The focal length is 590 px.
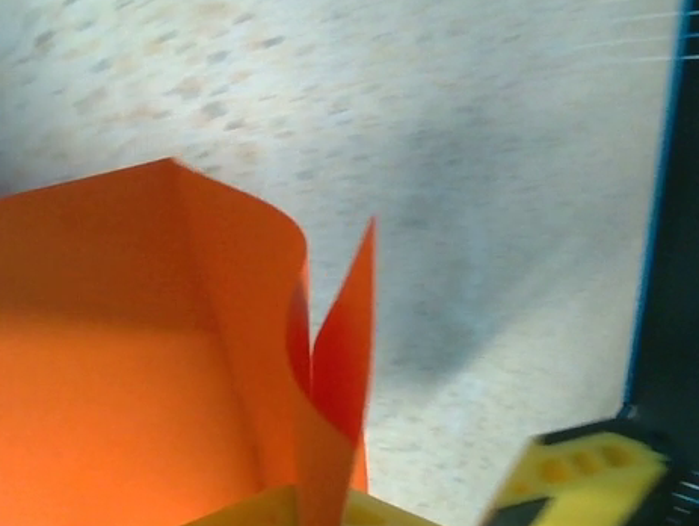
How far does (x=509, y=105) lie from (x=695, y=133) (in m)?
0.396

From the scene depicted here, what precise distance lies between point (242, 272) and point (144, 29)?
61mm

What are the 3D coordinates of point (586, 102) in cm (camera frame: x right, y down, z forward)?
(14.2, -9.6, 37.1)

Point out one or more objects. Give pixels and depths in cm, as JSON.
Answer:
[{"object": "orange paper", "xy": [47, 392], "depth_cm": 11.9}]

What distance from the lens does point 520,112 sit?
29.8cm

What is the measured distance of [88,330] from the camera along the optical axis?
0.408ft

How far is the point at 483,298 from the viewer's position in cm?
30.3

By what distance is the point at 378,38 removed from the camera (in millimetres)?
201

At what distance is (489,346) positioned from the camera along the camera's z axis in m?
0.320

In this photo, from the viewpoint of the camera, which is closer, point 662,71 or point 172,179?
point 172,179

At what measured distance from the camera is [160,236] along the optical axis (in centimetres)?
13.7

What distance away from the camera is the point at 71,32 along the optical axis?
11.9 centimetres

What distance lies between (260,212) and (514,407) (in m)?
0.261

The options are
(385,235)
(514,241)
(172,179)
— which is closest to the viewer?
(172,179)

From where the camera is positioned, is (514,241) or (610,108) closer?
(514,241)

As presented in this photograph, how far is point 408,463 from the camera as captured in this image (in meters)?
0.269

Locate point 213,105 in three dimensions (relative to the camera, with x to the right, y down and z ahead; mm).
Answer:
(-35, -40, 151)

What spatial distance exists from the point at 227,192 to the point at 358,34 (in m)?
0.074
